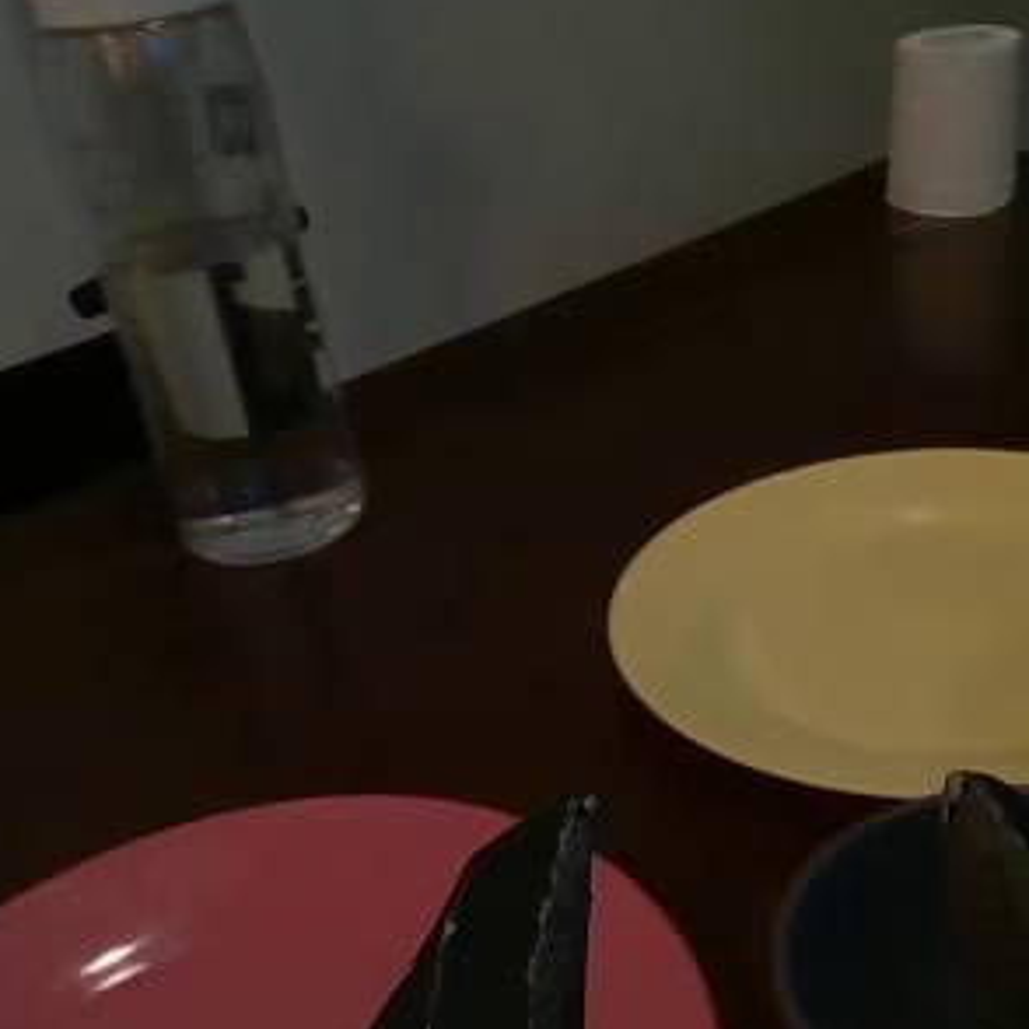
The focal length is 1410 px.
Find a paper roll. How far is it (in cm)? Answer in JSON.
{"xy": [957, 78], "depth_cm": 78.6}
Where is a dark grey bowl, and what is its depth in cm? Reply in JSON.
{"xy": [869, 985], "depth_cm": 28.1}
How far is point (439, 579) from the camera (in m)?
0.509
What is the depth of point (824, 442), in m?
0.575
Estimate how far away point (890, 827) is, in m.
0.280
